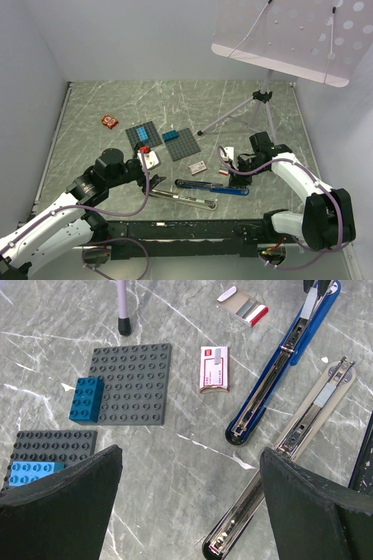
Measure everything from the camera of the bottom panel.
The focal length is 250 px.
Operator: Range to the tripod leg at 123,309? [centimeters] Tell me briefly.
Robot: The range from the camera to the tripod leg at 123,309 is 39.1 cm.
Operator: Range to the plates at 131,384? [centimeters] Tell me briefly.
Robot: The range from the camera to the plates at 131,384 is 37.4 cm.
Operator: Range to point 1,474? [centimeters] Tell me briefly.
Robot: The range from the camera to point 1,474 is 38.8 cm.
Operator: Range to point 301,384? [centimeters] Tell me briefly.
Robot: The range from the camera to point 301,384 is 32.4 cm.
Operator: Range to point 126,389? [centimeters] Tell me briefly.
Robot: The range from the camera to point 126,389 is 37.2 cm.
